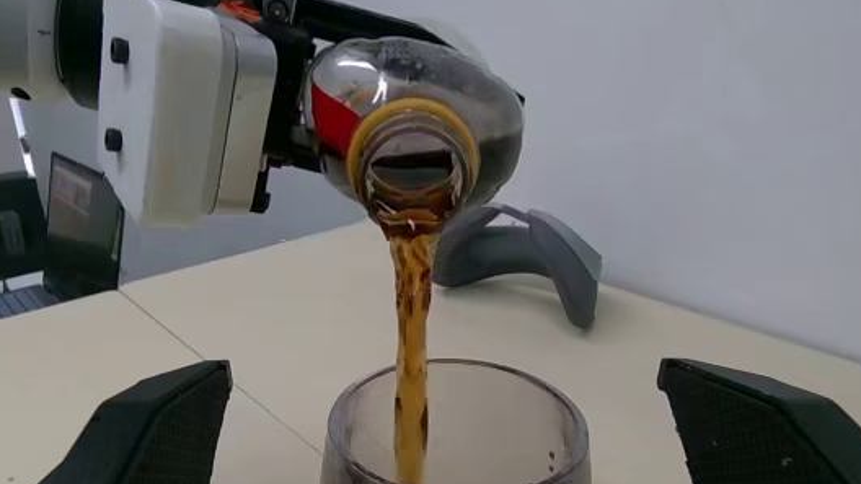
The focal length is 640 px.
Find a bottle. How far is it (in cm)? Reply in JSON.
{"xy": [416, 131], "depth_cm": 13.9}
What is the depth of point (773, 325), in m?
0.559
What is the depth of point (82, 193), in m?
0.888
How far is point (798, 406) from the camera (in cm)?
7.4
